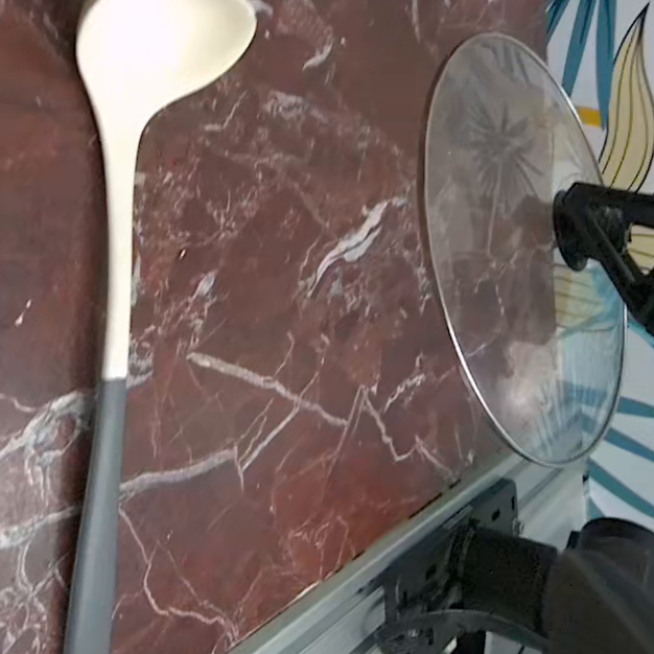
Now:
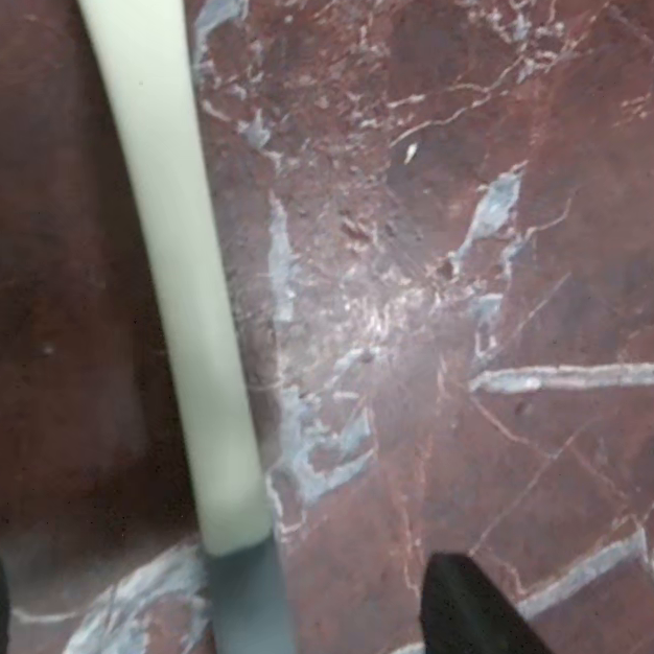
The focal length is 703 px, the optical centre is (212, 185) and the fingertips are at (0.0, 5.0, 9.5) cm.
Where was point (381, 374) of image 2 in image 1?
[159, 340]
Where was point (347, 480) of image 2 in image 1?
[141, 383]
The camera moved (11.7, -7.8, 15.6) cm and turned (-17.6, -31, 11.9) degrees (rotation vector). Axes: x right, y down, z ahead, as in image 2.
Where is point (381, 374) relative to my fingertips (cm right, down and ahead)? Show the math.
Match in image 1: (159, 340)
Lens distortion: small
Corrected for the turn = (159, 340) rotated by (17.6, 31, -11.9) degrees = (577, 88)
Disparity in y = 88 - 374 = -286 px
Pixels from centre = 88 - 185 = -97 px
Depth = (focal length * move down - pixels from centre * move ahead) / disparity = (703 * (-7.8) - (-97) * 15.6) / (-286) = (-5483.4 - (-1513.2)) / (-286) = -3970.2 / (-286) = 13.9 cm
Right of the camera: about 3.3 cm
Down from the camera: about 3.5 cm
From the fingertips = (right, down, depth) - fingertips = (3.3, 3.5, 13.9) - (0.0, 5.0, 9.5) = (3.3, -1.5, 4.4) cm
Is that point where the fingertips would close? no
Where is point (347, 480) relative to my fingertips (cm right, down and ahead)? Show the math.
Match in image 1: (141, 383)
Lens distortion: small
Corrected for the turn = (141, 383) rotated by (17.6, 31, -11.9) degrees = (562, 136)
Disparity in y = 136 - 480 = -344 px
Pixels from centre = 136 - 185 = -49 px
Depth = (focal length * move down - pixels from centre * move ahead) / disparity = (703 * (-7.8) - (-49) * 15.6) / (-344) = (-5483.4 - (-764.4)) / (-344) = -4719 / (-344) = 13.7 cm
Right of the camera: about 2.6 cm
Down from the camera: about 5.4 cm
From the fingertips = (right, down, depth) - fingertips = (2.6, 5.4, 13.7) - (0.0, 5.0, 9.5) = (2.6, 0.4, 4.2) cm
Is that point where the fingertips would close? no
